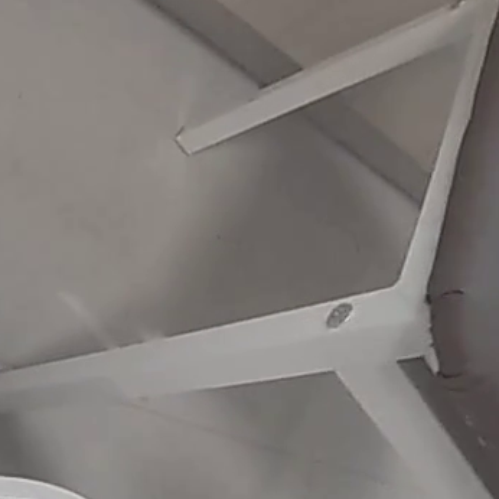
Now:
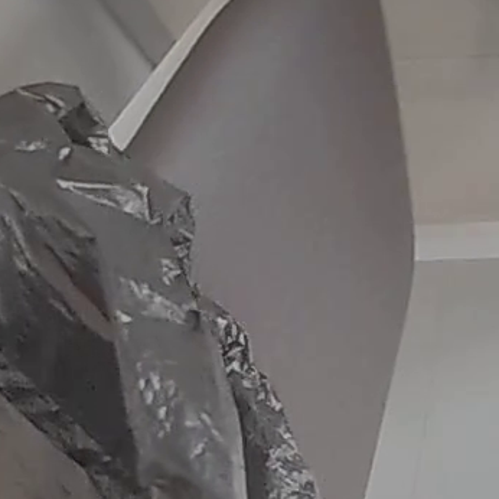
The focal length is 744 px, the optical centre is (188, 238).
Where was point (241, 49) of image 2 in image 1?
[497, 161]
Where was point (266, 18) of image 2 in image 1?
out of view
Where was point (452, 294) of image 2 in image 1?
out of view
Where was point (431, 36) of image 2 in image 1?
out of view
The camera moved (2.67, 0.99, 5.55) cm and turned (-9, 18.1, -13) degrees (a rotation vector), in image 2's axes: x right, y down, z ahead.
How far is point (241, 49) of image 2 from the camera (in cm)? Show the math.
In image 1: (497, 161)
Lens distortion: too large to triangulate
Depth ≈ 32.5 cm
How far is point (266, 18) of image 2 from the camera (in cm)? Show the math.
In image 1: out of view, so can't triangulate
Depth ≈ 34.9 cm
